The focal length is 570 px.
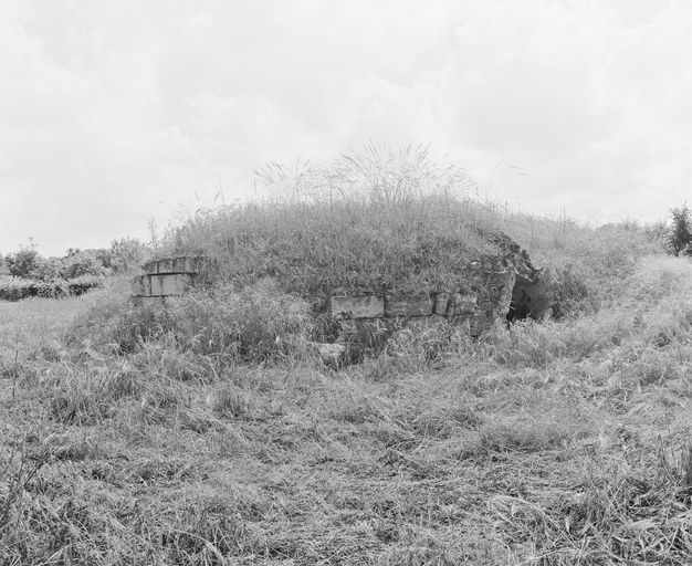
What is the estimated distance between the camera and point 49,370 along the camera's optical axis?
4711mm

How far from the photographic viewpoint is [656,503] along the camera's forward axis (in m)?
2.55

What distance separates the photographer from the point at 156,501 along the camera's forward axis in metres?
2.78

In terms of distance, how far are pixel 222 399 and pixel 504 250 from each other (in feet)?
13.6

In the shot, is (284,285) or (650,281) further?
(650,281)

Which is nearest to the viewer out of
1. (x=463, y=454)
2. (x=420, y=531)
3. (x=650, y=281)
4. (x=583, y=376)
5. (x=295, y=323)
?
(x=420, y=531)

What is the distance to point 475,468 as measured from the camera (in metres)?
3.12

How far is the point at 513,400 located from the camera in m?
4.14

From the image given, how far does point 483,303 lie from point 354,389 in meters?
2.52

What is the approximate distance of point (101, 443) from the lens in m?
3.48

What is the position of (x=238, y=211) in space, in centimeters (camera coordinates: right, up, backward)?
(-147, 97, -778)

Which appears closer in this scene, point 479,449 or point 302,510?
point 302,510

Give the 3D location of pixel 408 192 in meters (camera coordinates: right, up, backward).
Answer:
(0.85, 1.22, -7.72)

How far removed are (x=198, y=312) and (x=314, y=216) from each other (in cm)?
206

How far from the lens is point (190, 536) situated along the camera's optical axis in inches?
95.9

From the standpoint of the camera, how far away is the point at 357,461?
3332 millimetres

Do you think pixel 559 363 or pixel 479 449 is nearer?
pixel 479 449

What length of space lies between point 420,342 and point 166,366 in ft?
7.85

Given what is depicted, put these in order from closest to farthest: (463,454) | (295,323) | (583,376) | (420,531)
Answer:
1. (420,531)
2. (463,454)
3. (583,376)
4. (295,323)

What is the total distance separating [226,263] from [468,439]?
3954mm

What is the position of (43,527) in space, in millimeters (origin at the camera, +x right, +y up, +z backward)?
(-1336, -1082, -2514)

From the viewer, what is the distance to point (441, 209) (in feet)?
24.0

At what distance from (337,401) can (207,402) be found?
95cm
